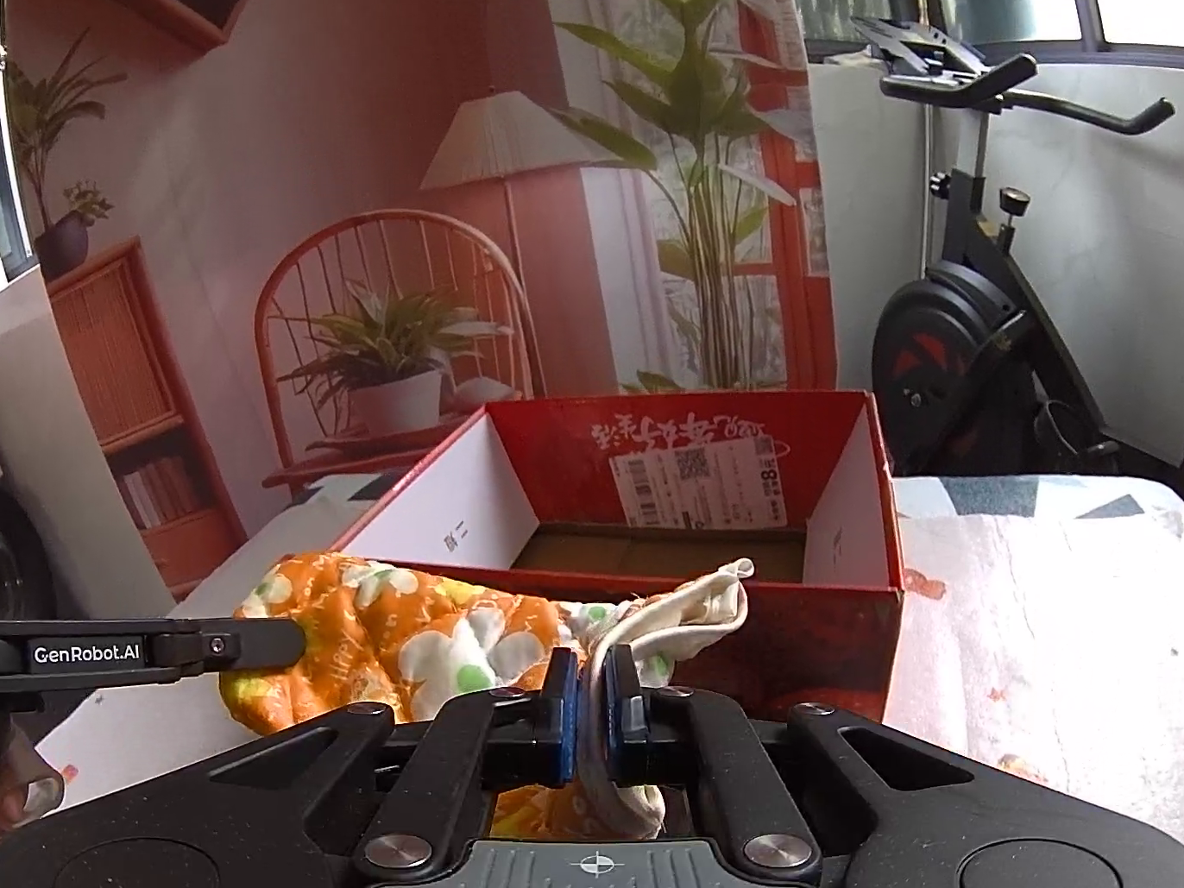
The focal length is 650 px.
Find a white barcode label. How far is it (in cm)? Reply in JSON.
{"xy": [717, 486], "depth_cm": 49.2}
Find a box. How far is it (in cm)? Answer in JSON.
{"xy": [617, 497], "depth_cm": 52.9}
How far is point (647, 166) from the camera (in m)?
0.846
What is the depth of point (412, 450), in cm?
98.3
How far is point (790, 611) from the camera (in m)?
0.262
